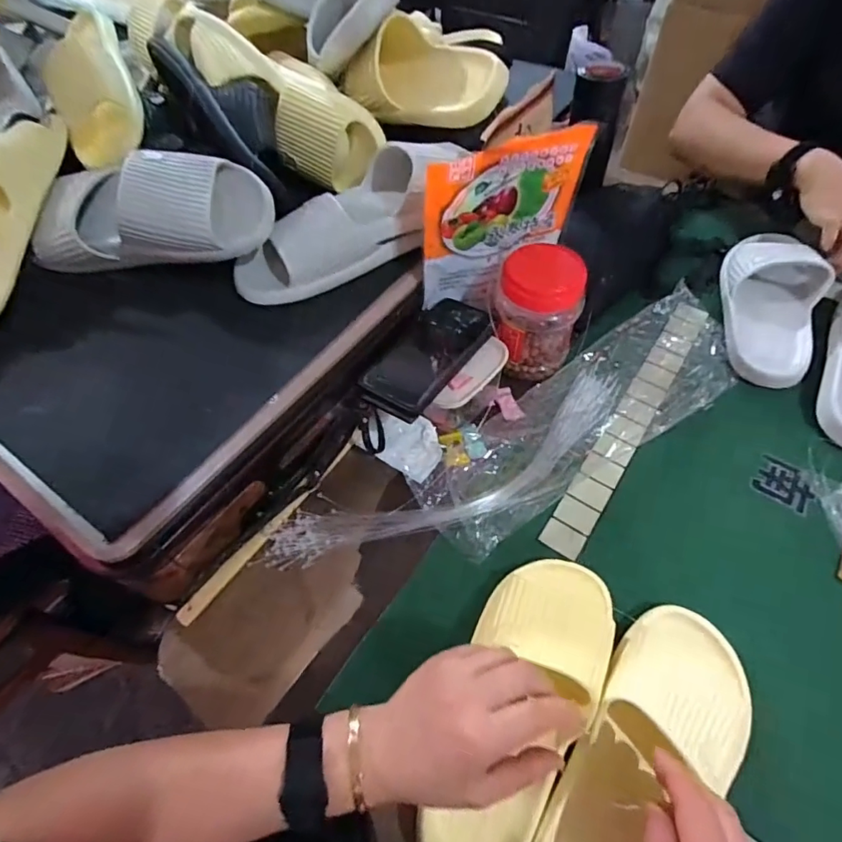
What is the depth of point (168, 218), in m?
0.480
